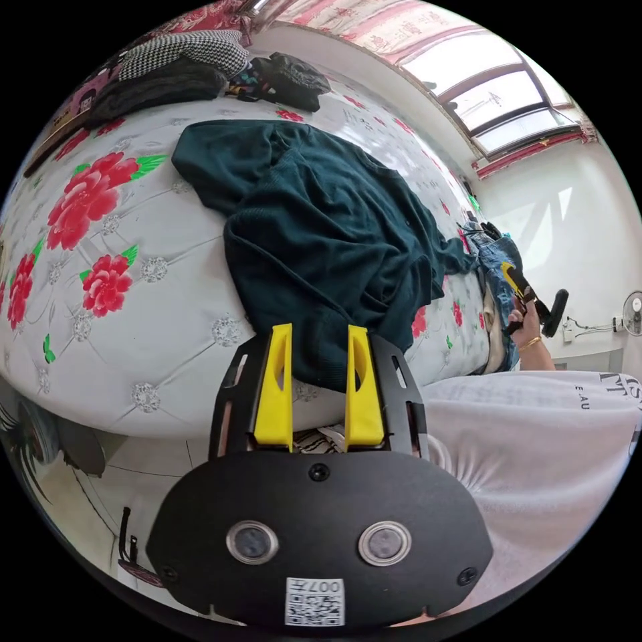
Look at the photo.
Operator: What's the range from the camera to the surface at (352, 485) (millimetres)?
Robot: 42 mm.
Operator: Distance of the surface at (289, 258) from the lens (millimetres)?
Robot: 213 mm.
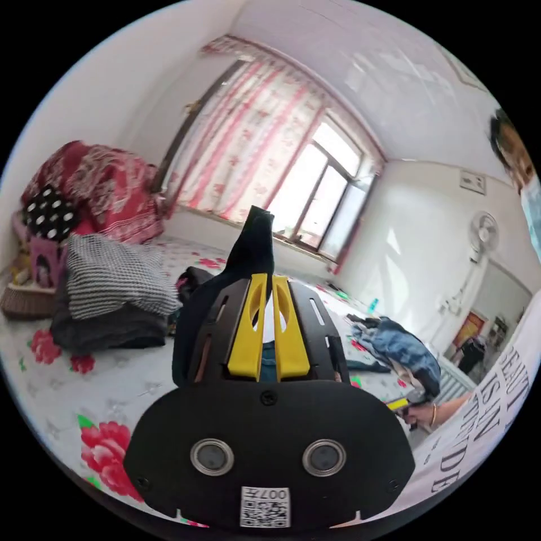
Operator: What's the range from the camera to the surface at (295, 196) (millimetres)?
Robot: 1893 mm.
Operator: Distance of the surface at (141, 328) from the lens (millimetres)?
Robot: 337 mm.
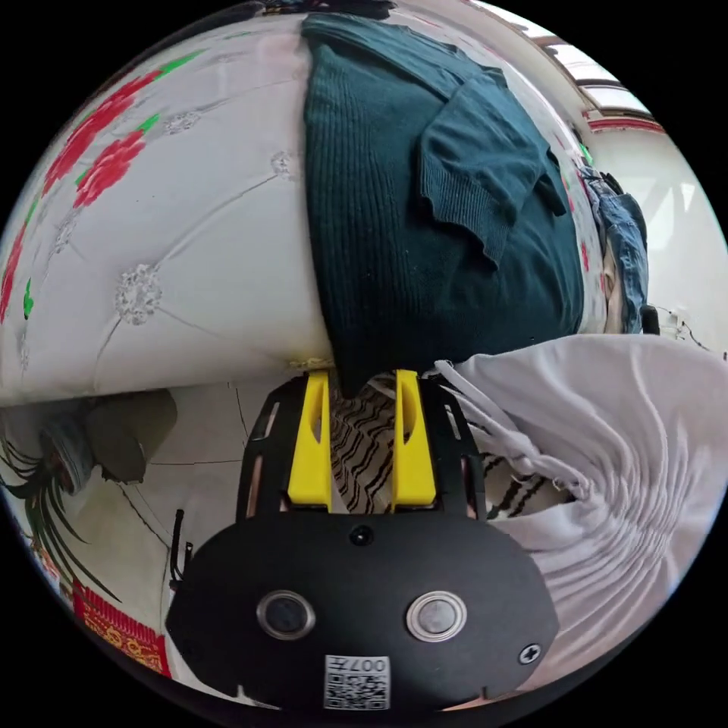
Operator: What's the range from the camera to the surface at (442, 287) (millimetres)?
Robot: 119 mm.
Operator: Distance of the surface at (268, 218) from the lens (millimetres)?
Robot: 83 mm.
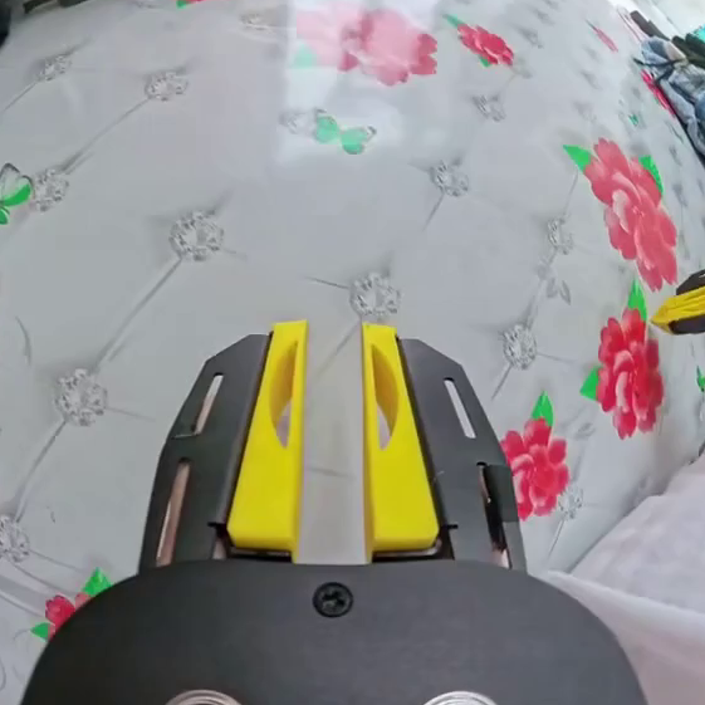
Operator: What's the range from the camera to the surface at (112, 465) (millimetres)?
Robot: 154 mm.
Operator: Distance of the surface at (116, 426) from the lens (millimetres)?
Robot: 156 mm.
